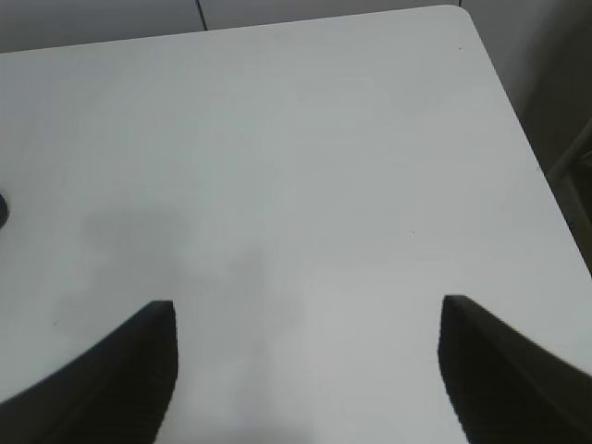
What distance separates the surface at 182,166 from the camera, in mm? About 455 mm
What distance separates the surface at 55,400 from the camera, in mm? About 74 mm
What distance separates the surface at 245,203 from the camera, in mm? About 426 mm
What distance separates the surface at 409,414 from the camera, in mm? About 317 mm
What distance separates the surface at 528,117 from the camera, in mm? About 836 mm
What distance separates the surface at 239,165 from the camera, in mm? About 452 mm
